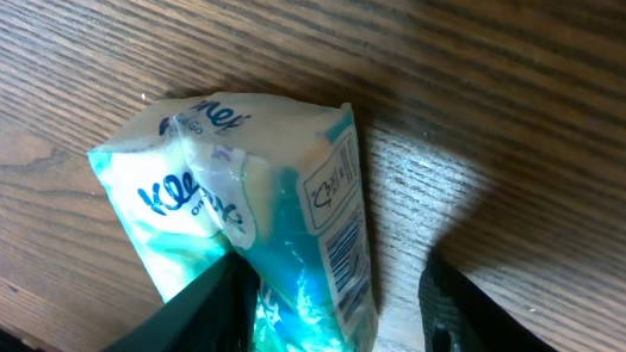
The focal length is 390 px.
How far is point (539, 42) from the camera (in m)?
0.06
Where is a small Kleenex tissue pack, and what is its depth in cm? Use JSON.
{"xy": [228, 167], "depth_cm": 6.7}
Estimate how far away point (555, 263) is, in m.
0.08
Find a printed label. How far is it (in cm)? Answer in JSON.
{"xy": [330, 184], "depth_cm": 7.2}
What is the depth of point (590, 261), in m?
0.08
